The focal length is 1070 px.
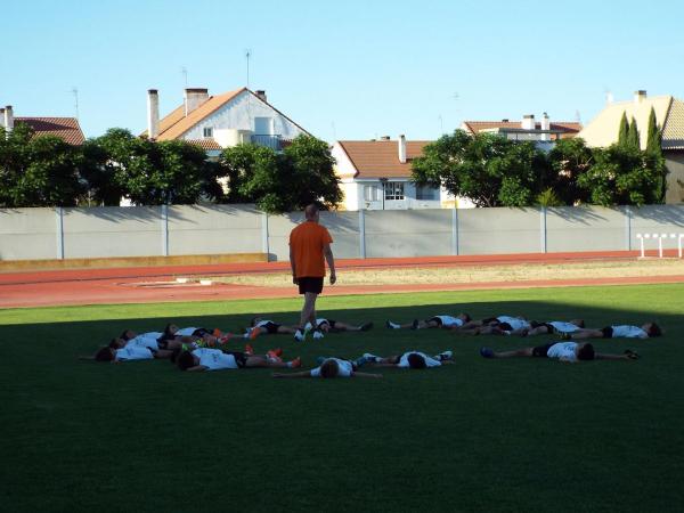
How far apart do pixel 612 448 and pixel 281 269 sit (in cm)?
3268

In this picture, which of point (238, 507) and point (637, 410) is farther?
point (637, 410)

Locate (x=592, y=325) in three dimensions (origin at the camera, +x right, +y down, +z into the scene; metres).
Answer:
(3.85, 1.06, 16.50)

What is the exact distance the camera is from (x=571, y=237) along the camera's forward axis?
48.1 m

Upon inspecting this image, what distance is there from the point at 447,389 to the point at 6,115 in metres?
65.5

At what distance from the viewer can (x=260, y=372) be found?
1177 centimetres

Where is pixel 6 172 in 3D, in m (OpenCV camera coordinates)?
(-13.27, -3.31, 42.34)

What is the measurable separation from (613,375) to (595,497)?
16.1ft

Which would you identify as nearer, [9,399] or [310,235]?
[9,399]

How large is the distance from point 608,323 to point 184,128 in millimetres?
61314

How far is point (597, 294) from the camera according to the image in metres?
23.6

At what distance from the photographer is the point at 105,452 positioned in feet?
25.0

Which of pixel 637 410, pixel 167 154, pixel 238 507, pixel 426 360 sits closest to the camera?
pixel 238 507

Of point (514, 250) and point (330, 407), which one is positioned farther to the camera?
point (514, 250)

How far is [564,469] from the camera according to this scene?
6824mm

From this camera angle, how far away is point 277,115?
76562 mm

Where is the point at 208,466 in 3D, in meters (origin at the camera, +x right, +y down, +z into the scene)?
(-0.89, 1.39, 7.08)

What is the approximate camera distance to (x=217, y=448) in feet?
25.2

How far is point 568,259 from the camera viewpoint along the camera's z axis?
43344 millimetres

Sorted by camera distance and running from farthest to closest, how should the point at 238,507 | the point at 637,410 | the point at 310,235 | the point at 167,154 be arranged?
the point at 167,154, the point at 310,235, the point at 637,410, the point at 238,507

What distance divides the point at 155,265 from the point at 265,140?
34360mm

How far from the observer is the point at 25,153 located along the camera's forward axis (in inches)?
1652

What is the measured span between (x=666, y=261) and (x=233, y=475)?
115ft
